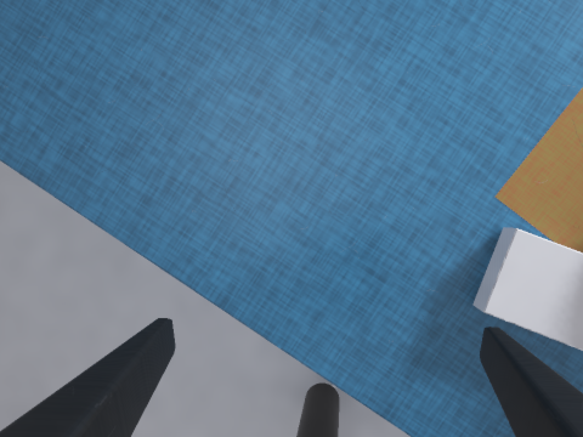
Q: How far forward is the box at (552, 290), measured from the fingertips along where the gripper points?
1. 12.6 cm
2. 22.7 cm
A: 1.
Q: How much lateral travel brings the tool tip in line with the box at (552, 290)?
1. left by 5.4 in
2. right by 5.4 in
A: 2.
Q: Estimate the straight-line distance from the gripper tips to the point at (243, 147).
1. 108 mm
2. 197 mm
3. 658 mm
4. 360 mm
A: 2.
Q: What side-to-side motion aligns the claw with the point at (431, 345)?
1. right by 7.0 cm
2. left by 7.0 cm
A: 1.
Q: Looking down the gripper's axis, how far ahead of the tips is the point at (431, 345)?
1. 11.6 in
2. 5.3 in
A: 2.
